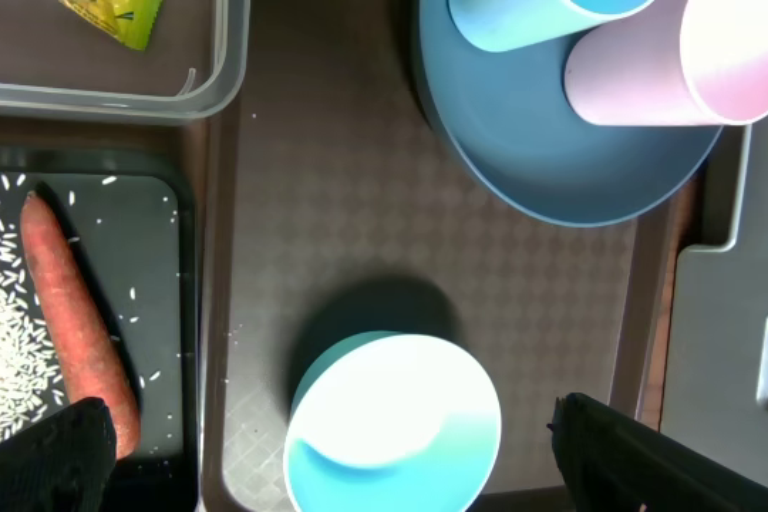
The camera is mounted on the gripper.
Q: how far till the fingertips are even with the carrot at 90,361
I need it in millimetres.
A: For the fingertips to be even with the carrot at 90,361, the arm must advance 102 millimeters.
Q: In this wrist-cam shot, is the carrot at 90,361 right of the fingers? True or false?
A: false
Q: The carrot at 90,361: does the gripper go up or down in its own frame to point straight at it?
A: For pointing at the carrot at 90,361, the required vertical shift in the end effector's frame is down.
